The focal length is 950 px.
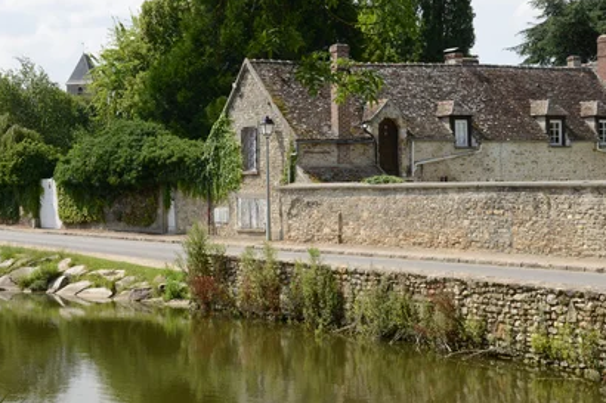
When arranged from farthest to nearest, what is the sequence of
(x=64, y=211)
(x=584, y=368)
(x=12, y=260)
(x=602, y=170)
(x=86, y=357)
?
(x=64, y=211) > (x=602, y=170) > (x=12, y=260) > (x=86, y=357) > (x=584, y=368)

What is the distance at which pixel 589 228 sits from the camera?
21.6 m

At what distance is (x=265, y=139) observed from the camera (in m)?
33.5

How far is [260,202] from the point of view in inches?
1318

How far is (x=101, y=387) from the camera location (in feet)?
51.9

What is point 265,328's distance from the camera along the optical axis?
20.5 metres

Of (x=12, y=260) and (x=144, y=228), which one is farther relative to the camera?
(x=144, y=228)

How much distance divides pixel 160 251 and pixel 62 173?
13.1 metres

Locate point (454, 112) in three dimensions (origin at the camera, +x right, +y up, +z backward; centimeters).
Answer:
(543, 318, -3392)

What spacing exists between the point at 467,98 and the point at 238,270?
16.4m

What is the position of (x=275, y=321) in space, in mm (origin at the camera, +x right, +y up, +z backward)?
(-608, -2663, -20971)

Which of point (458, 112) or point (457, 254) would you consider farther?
point (458, 112)

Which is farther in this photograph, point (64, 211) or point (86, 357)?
point (64, 211)

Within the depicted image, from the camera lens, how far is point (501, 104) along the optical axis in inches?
1426

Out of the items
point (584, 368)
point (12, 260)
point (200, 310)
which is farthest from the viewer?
point (12, 260)

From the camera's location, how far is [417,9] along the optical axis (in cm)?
4906

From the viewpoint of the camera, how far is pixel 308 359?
57.5 ft

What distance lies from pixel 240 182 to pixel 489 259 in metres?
14.4

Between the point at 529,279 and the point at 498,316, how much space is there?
88 cm

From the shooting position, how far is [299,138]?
32.2 m

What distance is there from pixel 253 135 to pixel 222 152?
5.42 ft

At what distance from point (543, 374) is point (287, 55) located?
2822cm

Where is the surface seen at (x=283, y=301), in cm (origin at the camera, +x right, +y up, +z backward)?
(-44, -223, -2090)
